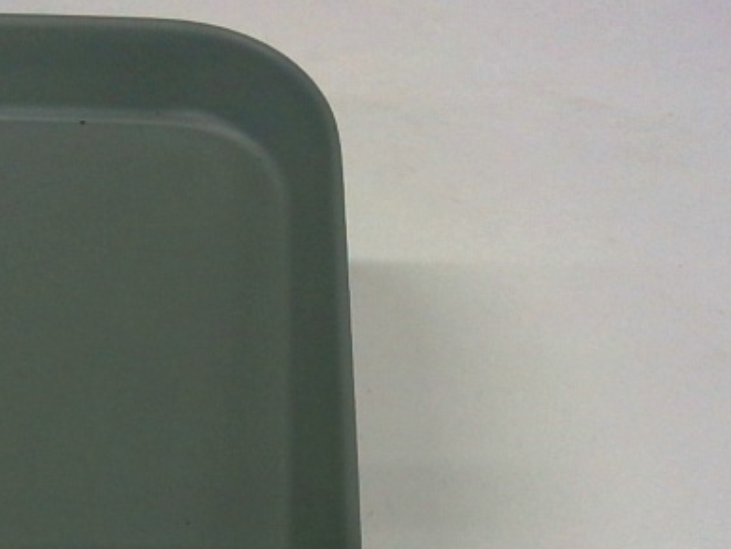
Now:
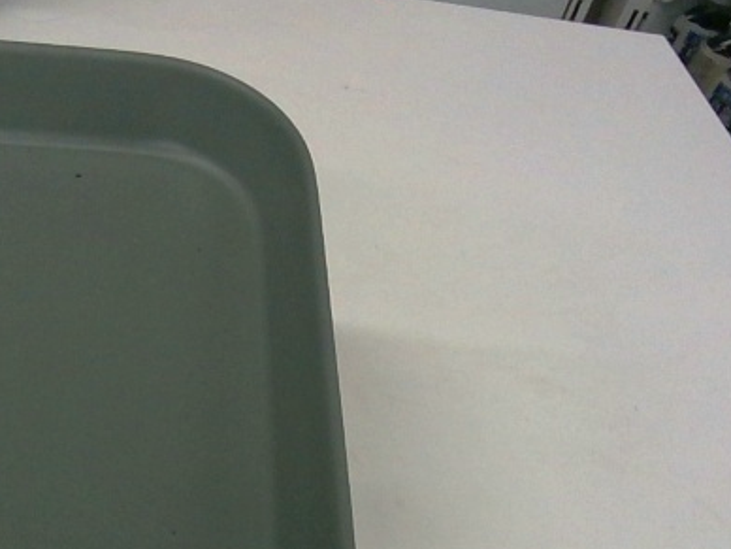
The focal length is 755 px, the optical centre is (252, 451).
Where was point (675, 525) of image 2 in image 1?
out of view
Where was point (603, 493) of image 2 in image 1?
[675, 215]
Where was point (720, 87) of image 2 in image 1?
out of view
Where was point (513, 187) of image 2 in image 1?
out of view
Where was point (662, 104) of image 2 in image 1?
out of view
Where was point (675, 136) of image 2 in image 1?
out of view
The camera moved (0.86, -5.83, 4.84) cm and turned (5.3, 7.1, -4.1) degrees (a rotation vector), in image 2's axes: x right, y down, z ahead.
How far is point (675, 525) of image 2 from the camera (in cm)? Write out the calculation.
Match in image 1: out of view, so can't triangulate
Estimated depth ~ 22.0 cm
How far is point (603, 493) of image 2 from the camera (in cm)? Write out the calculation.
Match in image 1: (675, 215)
Lens distortion: small
With the camera's turn undone = (675, 215) rotated by (-5.3, -7.1, 4.1) degrees = (564, 326)
Disparity in y = 326 - 493 = -167 px
Pixels from centre = 326 - 451 = -125 px
Depth = (focal length * move down - pixels from centre * move ahead) / disparity = (755 * (-5.83) - (-125) * 4.84) / (-167) = (-4401.65 - (-605)) / (-167) = -3796.65 / (-167) = 22.7 cm
